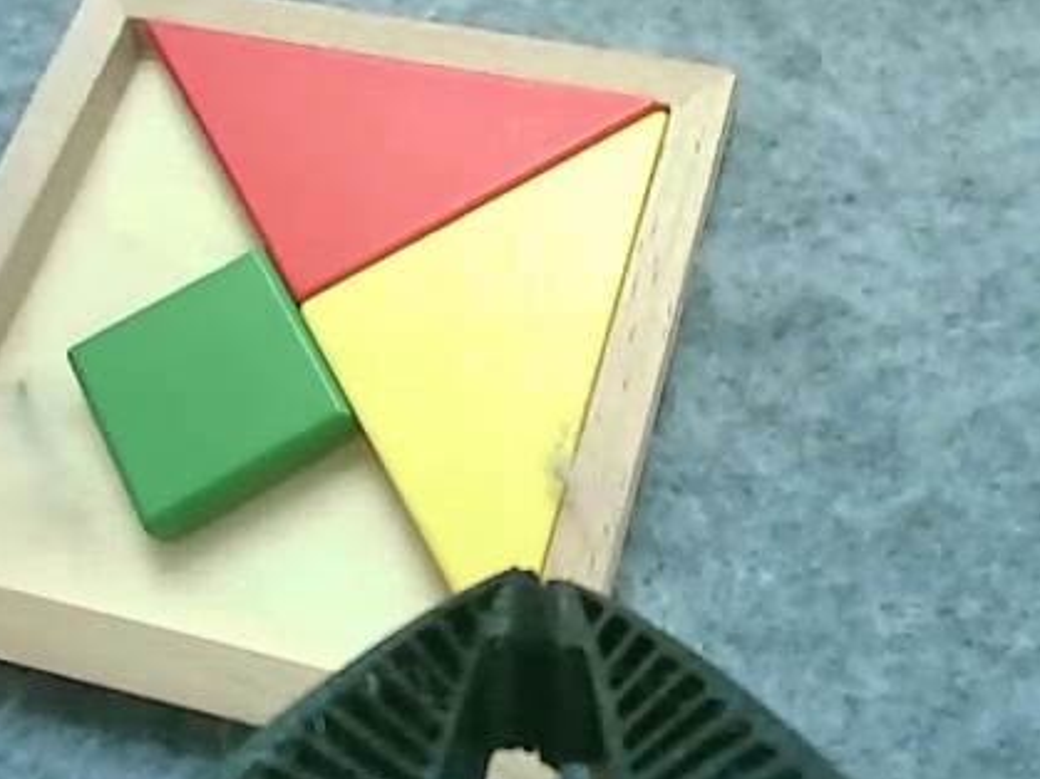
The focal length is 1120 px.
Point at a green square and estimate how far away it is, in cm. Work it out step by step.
Position in the image: (217, 398)
Edges: (109, 450), (313, 343)
Apparent size = sqrt((313 - 109)^2 + (450 - 343)^2) = 230 px
Actual size ≈ 3.4 cm
Distance = focal length * actual size / apparent size = 1120 * 3.4 / 230 = 16.6 cm
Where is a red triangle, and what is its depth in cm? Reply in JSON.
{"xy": [353, 155], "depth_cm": 18.7}
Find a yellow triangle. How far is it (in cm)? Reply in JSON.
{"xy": [465, 343], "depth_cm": 17.2}
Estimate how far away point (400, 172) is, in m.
0.185
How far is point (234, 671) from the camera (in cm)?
15.6
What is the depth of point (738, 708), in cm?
9.9
